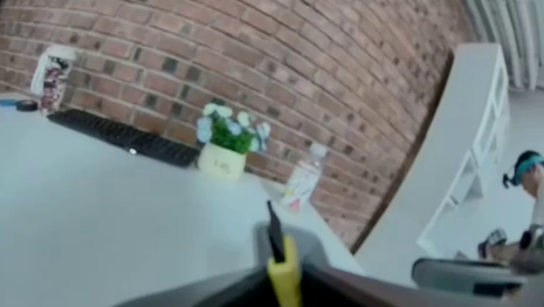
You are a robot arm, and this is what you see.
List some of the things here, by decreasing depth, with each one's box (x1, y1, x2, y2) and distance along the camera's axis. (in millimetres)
1. clear plastic bottle: [281, 143, 328, 212], 408 mm
2. potted flower plant: [197, 103, 270, 179], 408 mm

